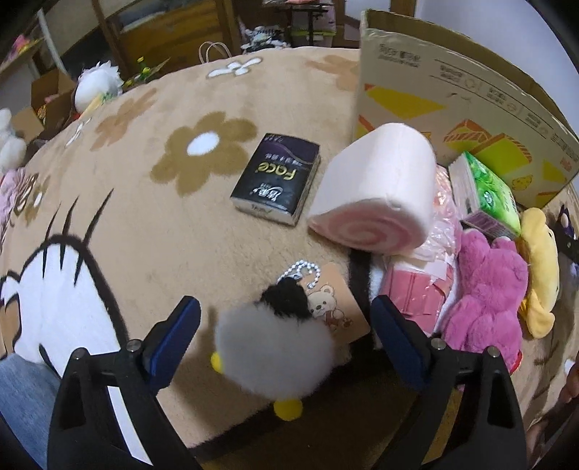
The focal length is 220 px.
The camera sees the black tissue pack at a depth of 0.146 m.
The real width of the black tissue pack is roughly 0.048 m.
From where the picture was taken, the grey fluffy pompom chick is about 0.091 m away.
